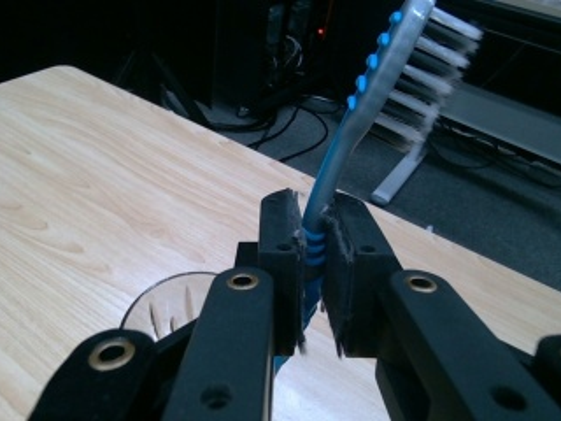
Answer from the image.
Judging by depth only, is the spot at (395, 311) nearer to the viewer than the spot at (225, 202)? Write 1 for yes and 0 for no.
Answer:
1
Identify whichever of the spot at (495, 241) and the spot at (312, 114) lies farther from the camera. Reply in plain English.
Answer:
Between the spot at (495, 241) and the spot at (312, 114), the object deeper in the scene is the spot at (312, 114).
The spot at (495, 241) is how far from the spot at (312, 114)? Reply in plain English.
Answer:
The distance from the spot at (312, 114) to the spot at (495, 241) is 39.4in.
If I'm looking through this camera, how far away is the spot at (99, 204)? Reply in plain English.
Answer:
The camera sees the spot at (99, 204) at a depth of 15.5in.
